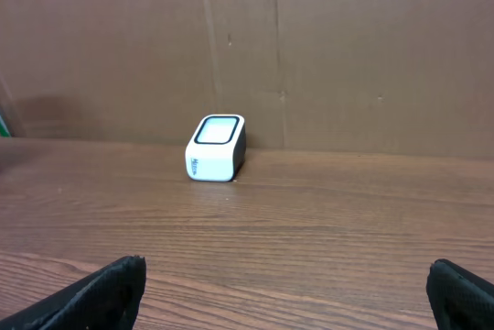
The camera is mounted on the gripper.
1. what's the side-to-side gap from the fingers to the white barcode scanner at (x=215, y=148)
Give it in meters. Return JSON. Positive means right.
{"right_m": -0.127}
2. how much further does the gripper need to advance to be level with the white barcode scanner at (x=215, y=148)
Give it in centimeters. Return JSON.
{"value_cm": 40.5}
